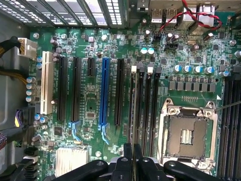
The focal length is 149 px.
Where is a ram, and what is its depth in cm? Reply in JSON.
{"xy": [132, 109], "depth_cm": 20.6}
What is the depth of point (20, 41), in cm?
18.9
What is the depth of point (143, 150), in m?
0.206
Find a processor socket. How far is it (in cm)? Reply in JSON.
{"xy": [186, 132], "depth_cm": 20.2}
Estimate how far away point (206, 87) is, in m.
0.194
